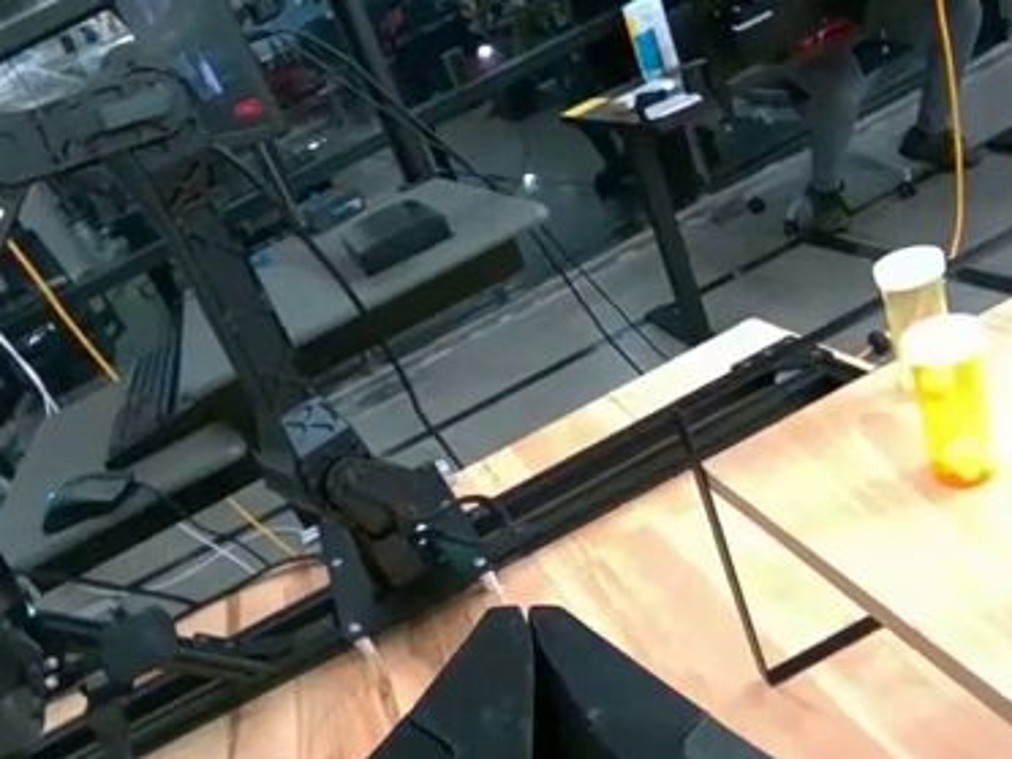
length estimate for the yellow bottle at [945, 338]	6.4 cm
